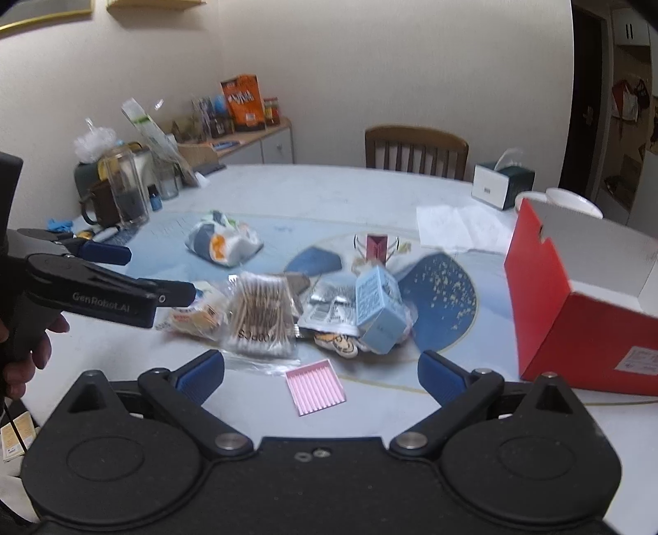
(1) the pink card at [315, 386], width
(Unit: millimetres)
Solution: 44 mm, roughly.
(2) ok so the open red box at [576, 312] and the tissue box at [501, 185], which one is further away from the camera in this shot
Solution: That would be the tissue box.
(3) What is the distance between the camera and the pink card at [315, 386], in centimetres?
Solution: The depth is 25.6 cm.
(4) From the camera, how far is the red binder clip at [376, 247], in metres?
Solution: That's 0.346 m.
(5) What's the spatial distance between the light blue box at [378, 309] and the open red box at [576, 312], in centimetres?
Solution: I get 16.8 cm.
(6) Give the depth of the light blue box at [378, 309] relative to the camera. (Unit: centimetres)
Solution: Depth: 24.6 cm.
